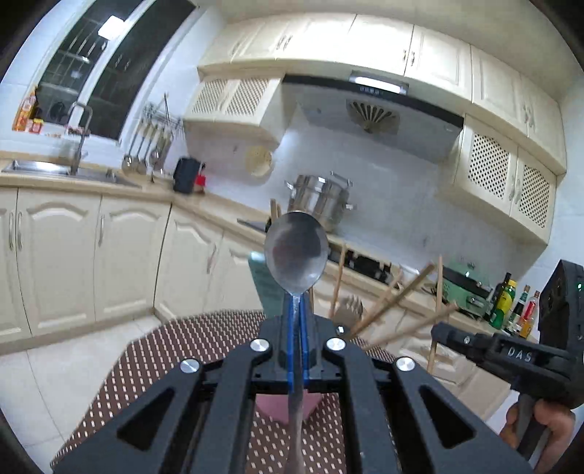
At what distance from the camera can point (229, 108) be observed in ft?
4.111

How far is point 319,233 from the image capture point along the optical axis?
13.4 centimetres

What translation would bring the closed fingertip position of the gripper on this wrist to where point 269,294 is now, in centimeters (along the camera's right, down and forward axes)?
(-2.0, 0.9, 6.3)

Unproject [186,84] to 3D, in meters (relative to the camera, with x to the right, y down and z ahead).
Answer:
(-0.819, -1.232, 1.258)

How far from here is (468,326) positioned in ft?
2.027

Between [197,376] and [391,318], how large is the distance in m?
0.804

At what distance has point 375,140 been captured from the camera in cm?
125.8

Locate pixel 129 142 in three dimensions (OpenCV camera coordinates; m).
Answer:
(-1.110, -0.689, 1.111)

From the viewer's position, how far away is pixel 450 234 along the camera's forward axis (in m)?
1.119

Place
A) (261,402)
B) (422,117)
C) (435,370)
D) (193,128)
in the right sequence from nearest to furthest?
(261,402) < (435,370) < (422,117) < (193,128)

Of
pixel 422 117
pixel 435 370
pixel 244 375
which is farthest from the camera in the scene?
pixel 422 117

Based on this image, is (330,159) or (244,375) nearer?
(244,375)

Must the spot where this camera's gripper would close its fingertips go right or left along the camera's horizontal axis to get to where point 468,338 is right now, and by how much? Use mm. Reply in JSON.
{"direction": "right", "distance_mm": 136}

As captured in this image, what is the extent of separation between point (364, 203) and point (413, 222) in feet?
1.079

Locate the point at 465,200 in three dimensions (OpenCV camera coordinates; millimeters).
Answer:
(918, -232, 923)

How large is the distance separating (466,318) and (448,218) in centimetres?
66.4

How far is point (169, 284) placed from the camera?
111.5 centimetres

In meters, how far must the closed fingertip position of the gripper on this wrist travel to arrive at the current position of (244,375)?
0.069

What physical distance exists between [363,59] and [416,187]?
80.8 centimetres

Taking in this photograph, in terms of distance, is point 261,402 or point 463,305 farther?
point 463,305

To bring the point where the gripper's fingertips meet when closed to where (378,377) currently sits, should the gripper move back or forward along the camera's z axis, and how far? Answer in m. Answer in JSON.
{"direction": "back", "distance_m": 0.064}

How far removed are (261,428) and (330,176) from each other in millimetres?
1136

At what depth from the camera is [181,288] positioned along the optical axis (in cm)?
107.6

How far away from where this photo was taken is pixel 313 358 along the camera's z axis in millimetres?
76

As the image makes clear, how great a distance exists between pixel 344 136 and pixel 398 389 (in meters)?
1.508

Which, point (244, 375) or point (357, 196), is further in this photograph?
point (357, 196)

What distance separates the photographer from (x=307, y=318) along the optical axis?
0.099 m
